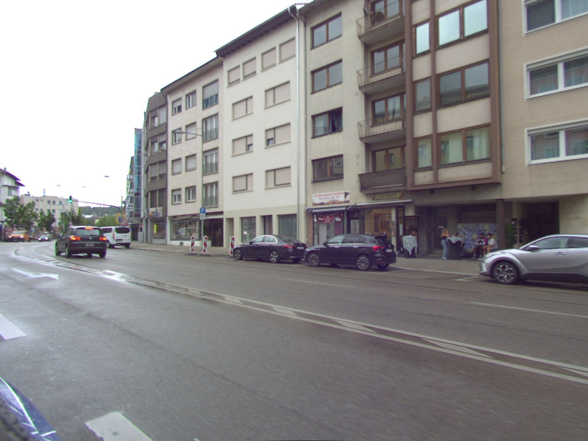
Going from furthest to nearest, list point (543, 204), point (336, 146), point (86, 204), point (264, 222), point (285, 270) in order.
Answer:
1. point (86, 204)
2. point (264, 222)
3. point (336, 146)
4. point (543, 204)
5. point (285, 270)

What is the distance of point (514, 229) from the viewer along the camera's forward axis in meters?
17.0

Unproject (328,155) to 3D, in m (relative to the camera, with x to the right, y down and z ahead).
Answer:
(2.19, -4.02, 23.20)

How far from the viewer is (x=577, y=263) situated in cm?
952

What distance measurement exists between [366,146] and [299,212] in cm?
626

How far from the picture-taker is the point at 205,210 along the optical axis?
28275mm

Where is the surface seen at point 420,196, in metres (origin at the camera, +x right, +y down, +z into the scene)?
(6.61, -1.21, 18.79)

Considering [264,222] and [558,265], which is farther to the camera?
[264,222]

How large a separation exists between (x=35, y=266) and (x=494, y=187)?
20156mm

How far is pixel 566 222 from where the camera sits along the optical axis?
15195 mm

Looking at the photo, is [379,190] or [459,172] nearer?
[459,172]

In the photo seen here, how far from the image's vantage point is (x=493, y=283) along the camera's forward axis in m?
11.3

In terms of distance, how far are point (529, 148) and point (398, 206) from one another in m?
6.60

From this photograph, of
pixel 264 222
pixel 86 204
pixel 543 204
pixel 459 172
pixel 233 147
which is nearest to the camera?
pixel 459 172

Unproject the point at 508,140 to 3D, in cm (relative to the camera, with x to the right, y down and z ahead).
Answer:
(956, -347, 1593)

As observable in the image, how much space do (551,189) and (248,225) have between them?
64.9ft

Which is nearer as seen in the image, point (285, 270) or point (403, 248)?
point (285, 270)

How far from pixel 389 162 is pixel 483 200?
31.8 feet

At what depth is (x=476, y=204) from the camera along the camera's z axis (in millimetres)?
18548

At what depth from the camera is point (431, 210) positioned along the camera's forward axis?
67.9 feet

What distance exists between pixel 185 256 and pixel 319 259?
12569 mm

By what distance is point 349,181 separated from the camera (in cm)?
2195

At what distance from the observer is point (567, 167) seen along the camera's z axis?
14374 mm
